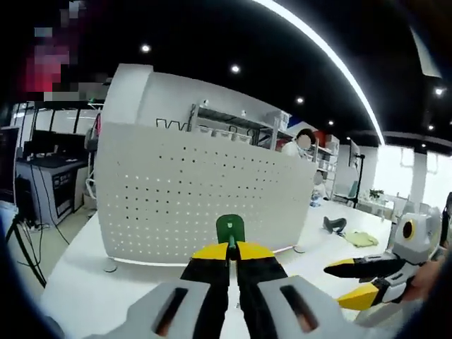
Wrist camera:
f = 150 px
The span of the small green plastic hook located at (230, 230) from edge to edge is 2.4 centimeters.
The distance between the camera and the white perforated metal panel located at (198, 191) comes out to 35.4 centimeters.
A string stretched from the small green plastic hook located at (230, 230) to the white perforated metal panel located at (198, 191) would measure 24.7 centimeters.
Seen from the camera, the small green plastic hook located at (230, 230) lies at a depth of 12.0 centimeters.
